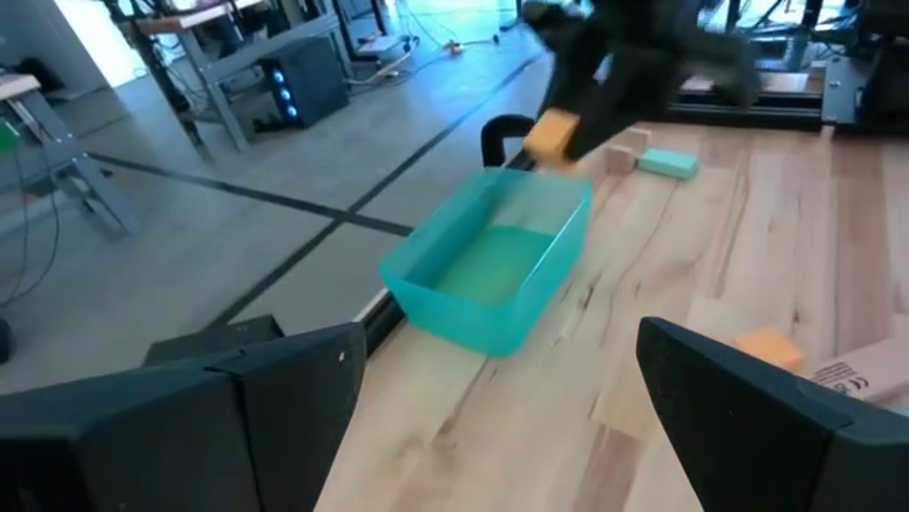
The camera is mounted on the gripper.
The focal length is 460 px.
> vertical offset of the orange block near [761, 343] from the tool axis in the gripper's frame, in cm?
10.3 down
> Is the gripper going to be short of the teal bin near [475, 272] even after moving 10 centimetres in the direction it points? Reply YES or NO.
YES.
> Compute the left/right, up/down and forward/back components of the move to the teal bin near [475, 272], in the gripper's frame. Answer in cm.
0.5 right, 11.4 down, 33.6 forward
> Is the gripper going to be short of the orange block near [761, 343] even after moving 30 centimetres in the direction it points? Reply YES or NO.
NO.
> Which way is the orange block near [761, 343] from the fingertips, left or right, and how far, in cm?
19.5 right
